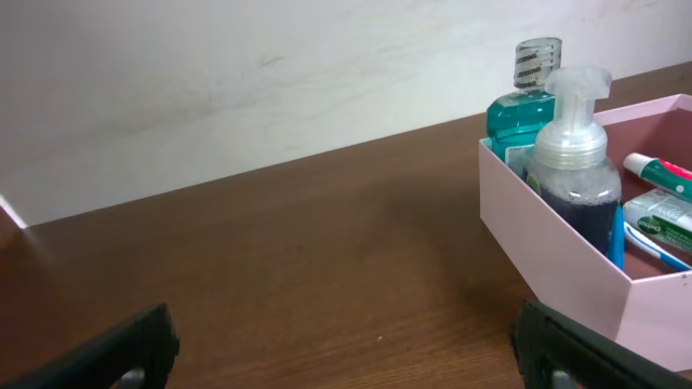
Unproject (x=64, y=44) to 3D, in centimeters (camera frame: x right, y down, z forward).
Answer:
(-40.5, -21.6, 49.8)

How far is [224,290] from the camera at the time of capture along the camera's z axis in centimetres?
36.9

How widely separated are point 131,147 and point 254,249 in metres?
0.33

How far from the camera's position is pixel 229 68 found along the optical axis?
1.767 feet

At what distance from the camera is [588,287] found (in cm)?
20.9

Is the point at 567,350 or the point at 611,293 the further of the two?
the point at 611,293

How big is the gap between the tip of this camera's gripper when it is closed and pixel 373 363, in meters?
0.19

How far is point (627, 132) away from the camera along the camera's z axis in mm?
339

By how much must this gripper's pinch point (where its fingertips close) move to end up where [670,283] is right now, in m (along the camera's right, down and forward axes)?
(0.164, 0.011, 0.080)

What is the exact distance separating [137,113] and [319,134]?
11.45 inches

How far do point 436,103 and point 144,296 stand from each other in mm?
514

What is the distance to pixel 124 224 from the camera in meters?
0.55

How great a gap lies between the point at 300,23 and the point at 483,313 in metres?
0.46

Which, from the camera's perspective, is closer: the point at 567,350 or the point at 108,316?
the point at 567,350

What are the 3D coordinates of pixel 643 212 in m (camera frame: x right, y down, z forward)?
(0.255, 0.015, 0.299)

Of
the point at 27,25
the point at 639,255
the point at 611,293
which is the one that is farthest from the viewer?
the point at 27,25

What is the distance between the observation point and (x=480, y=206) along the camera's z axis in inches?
14.66

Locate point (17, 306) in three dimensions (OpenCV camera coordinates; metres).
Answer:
(-0.400, 0.135, 0.422)

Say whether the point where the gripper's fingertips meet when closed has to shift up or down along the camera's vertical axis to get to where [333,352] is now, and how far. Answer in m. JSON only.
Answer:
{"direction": "down", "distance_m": 0.091}

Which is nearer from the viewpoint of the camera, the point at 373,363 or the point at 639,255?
the point at 373,363

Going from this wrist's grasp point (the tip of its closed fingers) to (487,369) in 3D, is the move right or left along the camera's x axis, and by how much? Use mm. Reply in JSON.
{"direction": "right", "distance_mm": 98}

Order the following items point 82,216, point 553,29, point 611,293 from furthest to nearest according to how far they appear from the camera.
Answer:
point 82,216 > point 553,29 > point 611,293

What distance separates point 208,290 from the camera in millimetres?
375

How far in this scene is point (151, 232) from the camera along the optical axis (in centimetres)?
50.5

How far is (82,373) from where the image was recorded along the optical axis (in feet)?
0.21

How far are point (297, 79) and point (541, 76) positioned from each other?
380 millimetres

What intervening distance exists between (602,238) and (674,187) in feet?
0.36
